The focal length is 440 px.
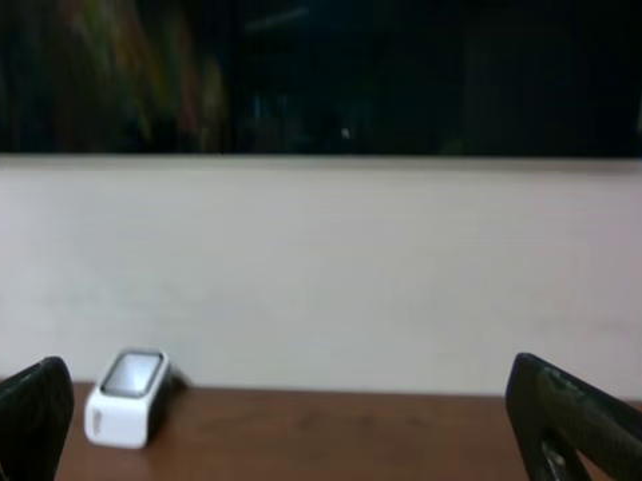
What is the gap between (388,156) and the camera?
0.672 m

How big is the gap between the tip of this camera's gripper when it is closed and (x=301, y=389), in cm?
66.9

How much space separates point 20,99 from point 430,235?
0.674 metres

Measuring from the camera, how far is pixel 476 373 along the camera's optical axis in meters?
0.731

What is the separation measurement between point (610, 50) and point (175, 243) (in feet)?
2.292

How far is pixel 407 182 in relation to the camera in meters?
0.665

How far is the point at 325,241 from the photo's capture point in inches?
26.71

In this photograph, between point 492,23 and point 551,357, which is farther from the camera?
point 551,357

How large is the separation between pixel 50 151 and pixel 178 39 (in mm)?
271

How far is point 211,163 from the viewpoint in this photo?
650 millimetres

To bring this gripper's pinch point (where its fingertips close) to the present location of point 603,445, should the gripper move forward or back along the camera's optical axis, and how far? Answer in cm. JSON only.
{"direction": "back", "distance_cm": 2.2}

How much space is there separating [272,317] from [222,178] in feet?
0.772

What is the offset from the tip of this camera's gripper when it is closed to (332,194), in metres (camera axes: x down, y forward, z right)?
(-0.105, 0.570, 0.024)

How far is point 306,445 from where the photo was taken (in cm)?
59.6

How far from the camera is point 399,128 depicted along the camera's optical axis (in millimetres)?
666

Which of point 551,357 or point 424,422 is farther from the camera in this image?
point 551,357

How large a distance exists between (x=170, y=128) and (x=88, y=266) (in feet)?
0.850

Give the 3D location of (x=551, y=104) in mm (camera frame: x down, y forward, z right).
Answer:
(-199, 662, 337)

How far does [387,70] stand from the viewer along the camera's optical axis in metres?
0.652

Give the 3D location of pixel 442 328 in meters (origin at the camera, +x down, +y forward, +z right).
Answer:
(0.140, 0.713, 0.192)

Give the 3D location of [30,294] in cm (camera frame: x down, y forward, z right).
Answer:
(9.0, 67.8, -48.3)

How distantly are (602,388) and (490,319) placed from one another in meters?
0.221

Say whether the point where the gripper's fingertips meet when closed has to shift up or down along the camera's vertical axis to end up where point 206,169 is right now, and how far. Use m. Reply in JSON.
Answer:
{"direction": "up", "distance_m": 0.144}

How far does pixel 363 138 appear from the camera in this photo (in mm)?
667
